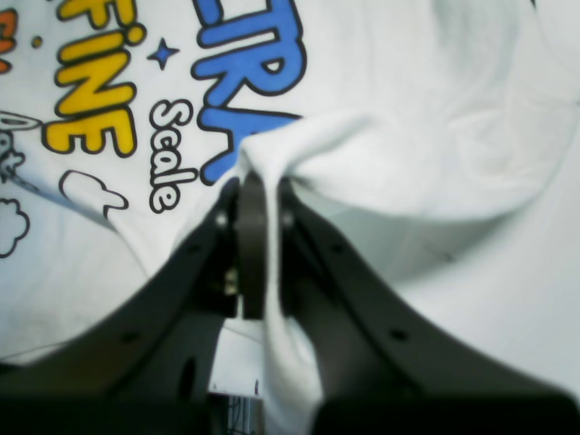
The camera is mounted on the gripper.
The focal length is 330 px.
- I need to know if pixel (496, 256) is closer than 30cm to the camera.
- yes
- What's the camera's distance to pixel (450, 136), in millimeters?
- roughly 199mm
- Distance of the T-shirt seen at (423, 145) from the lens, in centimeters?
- roughly 19.7cm
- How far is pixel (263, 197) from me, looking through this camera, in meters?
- roughly 0.102m
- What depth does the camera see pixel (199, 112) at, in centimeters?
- roughly 22.8cm
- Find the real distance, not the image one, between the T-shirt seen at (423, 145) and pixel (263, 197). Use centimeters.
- roughly 13.2cm
